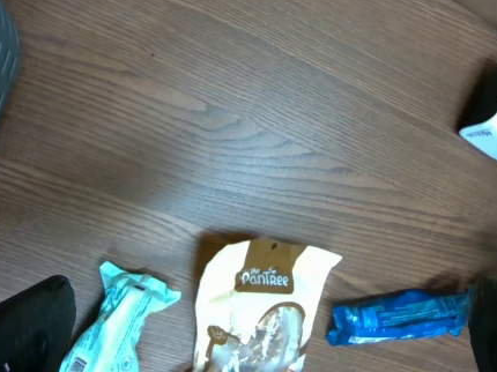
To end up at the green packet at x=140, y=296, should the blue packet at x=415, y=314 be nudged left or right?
left

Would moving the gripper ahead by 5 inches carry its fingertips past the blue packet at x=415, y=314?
no

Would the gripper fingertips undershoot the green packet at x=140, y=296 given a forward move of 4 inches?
yes

